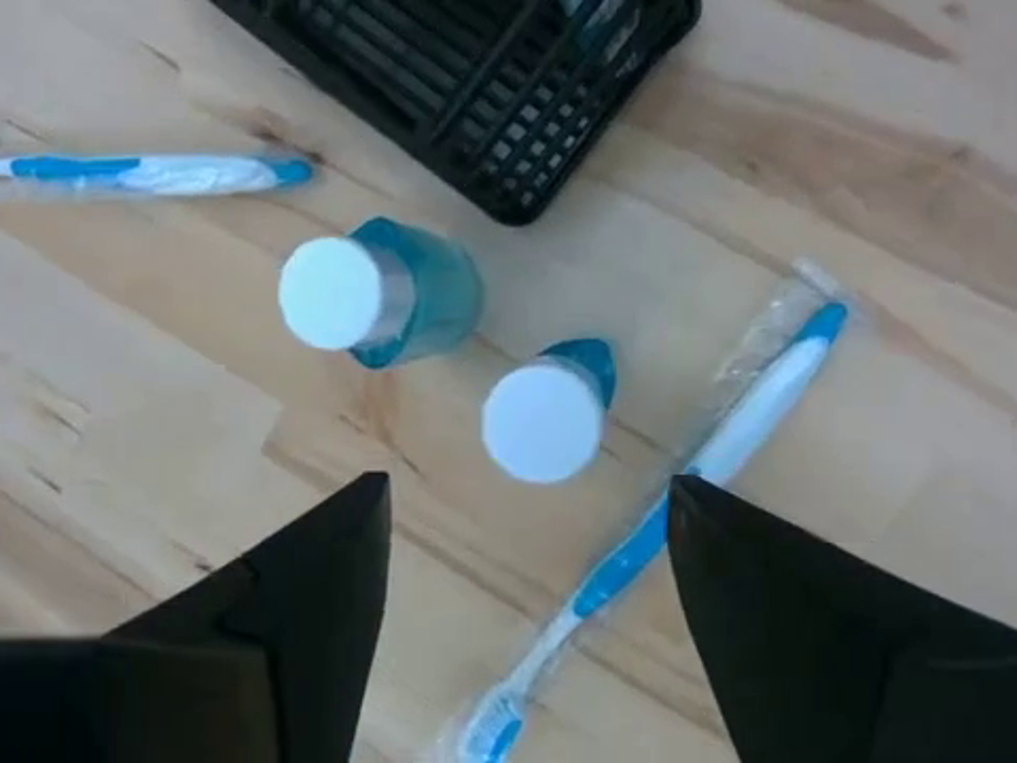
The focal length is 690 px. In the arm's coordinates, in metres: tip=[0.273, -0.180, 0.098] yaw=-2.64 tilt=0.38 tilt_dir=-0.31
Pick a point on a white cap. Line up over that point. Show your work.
White cap: pixel (541, 410)
Going straight down, the gripper lands at: (549, 474)
Offset right in the image: about -0.002 m
Offset up in the image: about 0.011 m
Image right, in the arm's axes = (cos(yaw), sin(yaw)) = (cos(-2.64), sin(-2.64)) = (-0.877, -0.481)
Image up, in the arm's axes = (-sin(yaw), cos(yaw)) = (0.481, -0.877)
Move = offset right * image right + offset up * image up = -0.002 * (-0.877, -0.481) + 0.011 * (0.481, -0.877) = (0.007, -0.009) m
Target = tip + move = (0.273, -0.180) + (0.007, -0.009) = (0.280, -0.189) m
Distance to move = sqrt(0.007^2 + (-0.009)^2) = 0.011 m
Already lined up (within 0.02 m)? 0.011 < 0.02, so yes
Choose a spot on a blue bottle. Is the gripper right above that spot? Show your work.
Blue bottle: pixel (382, 287)
Going straight down, the gripper lands at: (549, 474)
Offset right in the image: about -0.033 m
Offset up in the image: about 0.034 m
Image right, in the arm's axes = (cos(yaw), sin(yaw)) = (cos(-2.64), sin(-2.64)) = (-0.877, -0.481)
Image up, in the arm's axes = (-sin(yaw), cos(yaw)) = (0.481, -0.877)
Move = offset right * image right + offset up * image up = -0.033 * (-0.877, -0.481) + 0.034 * (0.481, -0.877) = (0.045, -0.014) m
Target = tip + move = (0.273, -0.180) + (0.045, -0.014) = (0.318, -0.194) m
Distance to move = sqrt(0.045^2 + (-0.014)^2) = 0.047 m
Lined up (within 0.02 m)? 0.047 >= 0.02, so no
